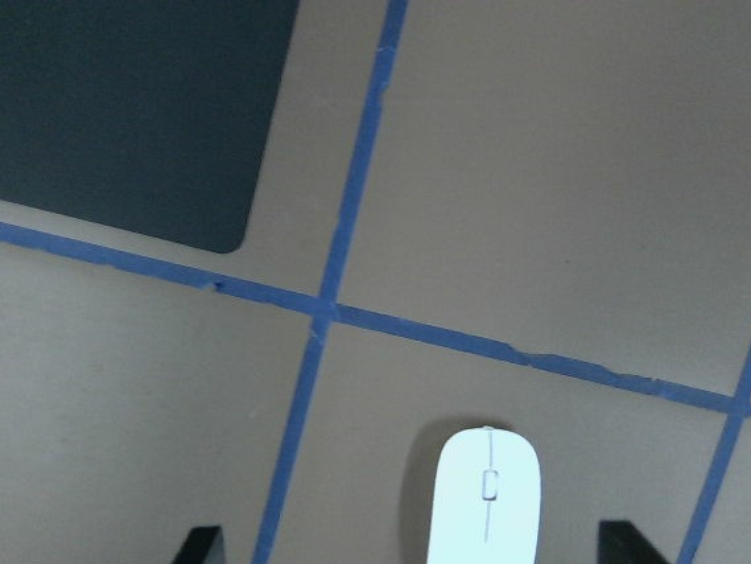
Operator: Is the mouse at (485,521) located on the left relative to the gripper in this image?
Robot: no
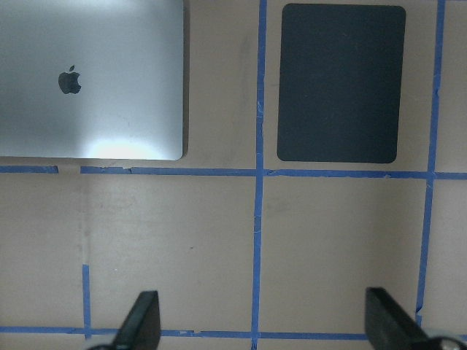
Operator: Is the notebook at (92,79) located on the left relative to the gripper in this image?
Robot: yes
